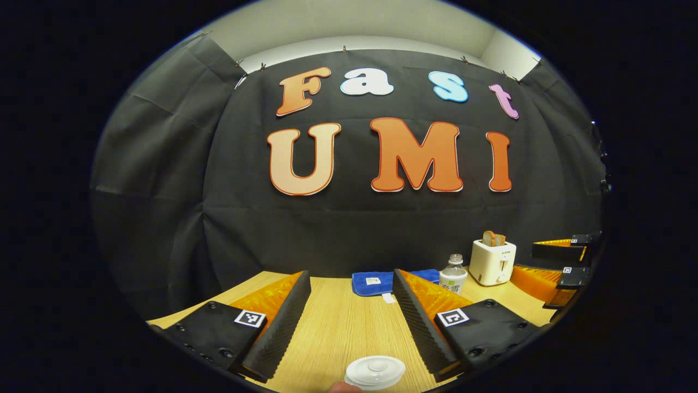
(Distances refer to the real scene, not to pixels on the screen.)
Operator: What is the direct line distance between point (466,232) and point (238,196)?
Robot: about 961 mm
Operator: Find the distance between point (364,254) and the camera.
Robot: about 655 mm
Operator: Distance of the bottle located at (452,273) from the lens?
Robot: about 262 mm
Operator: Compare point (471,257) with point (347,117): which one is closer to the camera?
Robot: point (471,257)
